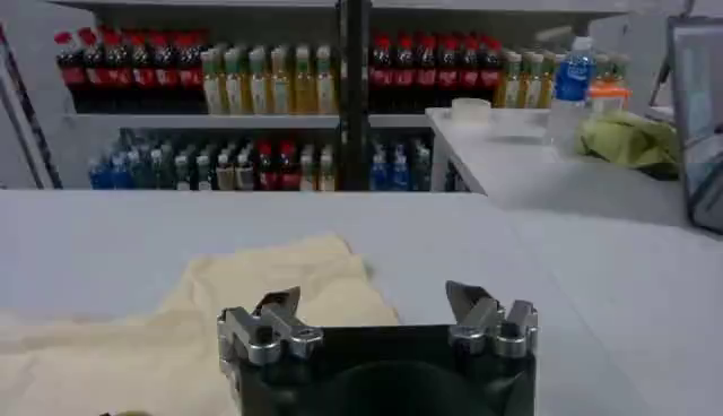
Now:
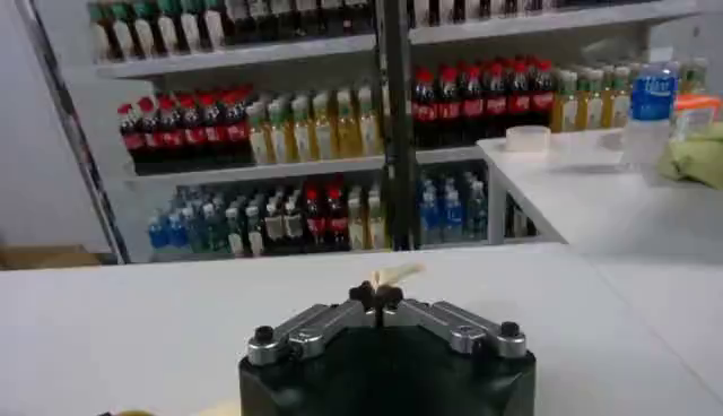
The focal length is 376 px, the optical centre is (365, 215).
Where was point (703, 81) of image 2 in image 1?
[624, 76]
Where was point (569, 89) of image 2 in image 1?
[513, 69]
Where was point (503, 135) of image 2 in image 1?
[449, 105]
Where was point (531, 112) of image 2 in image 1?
[478, 87]
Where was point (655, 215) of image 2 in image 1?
[561, 179]
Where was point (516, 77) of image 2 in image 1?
[468, 52]
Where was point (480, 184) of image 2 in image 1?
[427, 152]
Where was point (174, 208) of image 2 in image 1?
[118, 151]
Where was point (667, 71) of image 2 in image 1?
[586, 59]
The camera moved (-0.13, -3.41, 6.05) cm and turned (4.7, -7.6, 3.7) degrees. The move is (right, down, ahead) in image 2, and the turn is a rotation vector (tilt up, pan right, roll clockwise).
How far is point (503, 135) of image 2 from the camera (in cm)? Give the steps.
In image 1: (449, 105)
Lens distortion: small
Without the rotation = (449, 105) rotated by (-4.7, 7.6, -3.7) degrees = (494, 127)
Parallax in x = 494 - 503 = -9 px, too small to triangulate
Depth by eye ≈ 119.3 cm
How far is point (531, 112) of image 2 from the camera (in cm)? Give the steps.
In image 1: (478, 87)
Lens distortion: small
Without the rotation = (478, 87) rotated by (-4.7, 7.6, -3.7) degrees = (523, 107)
Parallax in x = 523 - 531 = -8 px, too small to triangulate
Depth by eye ≈ 115.6 cm
